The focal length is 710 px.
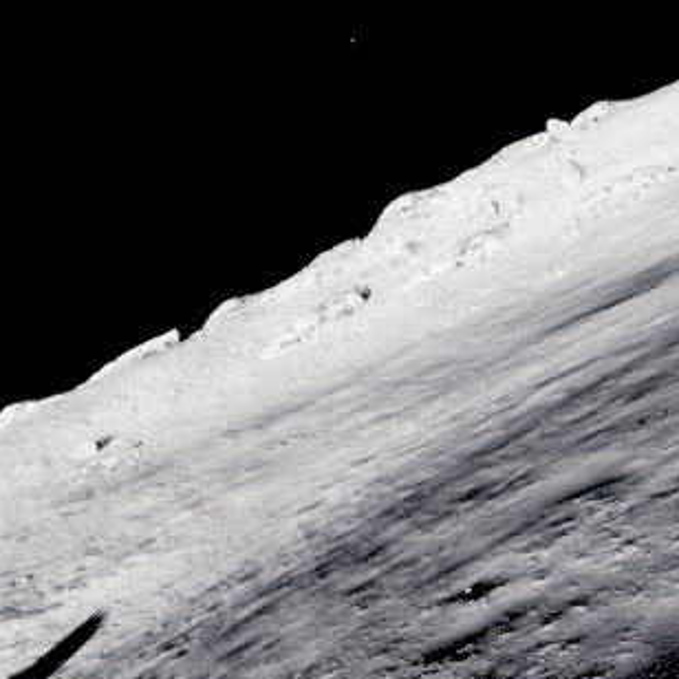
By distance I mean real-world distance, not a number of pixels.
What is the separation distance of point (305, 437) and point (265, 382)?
2720 centimetres

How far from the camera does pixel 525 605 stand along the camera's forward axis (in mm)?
5126

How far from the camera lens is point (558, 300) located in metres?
46.5

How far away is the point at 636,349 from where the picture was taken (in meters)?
15.8

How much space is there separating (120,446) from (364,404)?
3262cm

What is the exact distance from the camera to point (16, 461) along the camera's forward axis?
71.2m

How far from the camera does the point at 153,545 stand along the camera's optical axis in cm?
3695

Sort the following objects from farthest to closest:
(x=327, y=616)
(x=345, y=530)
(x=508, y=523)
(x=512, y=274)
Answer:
(x=512, y=274) → (x=345, y=530) → (x=327, y=616) → (x=508, y=523)

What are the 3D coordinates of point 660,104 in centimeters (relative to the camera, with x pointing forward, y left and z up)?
(7320, -3333, 2397)

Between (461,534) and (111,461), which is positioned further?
(111,461)

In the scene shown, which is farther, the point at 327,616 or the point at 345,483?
the point at 345,483

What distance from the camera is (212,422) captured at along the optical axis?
65.1m

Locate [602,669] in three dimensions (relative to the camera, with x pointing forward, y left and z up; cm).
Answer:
(353, -146, -184)

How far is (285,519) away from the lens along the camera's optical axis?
2711 centimetres

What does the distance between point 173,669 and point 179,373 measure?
66976 millimetres

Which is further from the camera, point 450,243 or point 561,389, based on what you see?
point 450,243

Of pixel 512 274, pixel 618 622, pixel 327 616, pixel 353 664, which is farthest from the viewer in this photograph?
pixel 512 274

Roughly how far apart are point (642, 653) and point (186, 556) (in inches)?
1213

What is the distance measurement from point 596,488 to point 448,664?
3026 millimetres

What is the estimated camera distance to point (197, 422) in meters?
66.4

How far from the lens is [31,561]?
45304mm

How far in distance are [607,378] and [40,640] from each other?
93.4 ft

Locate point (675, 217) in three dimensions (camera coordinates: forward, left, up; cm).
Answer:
(5194, -2544, 923)
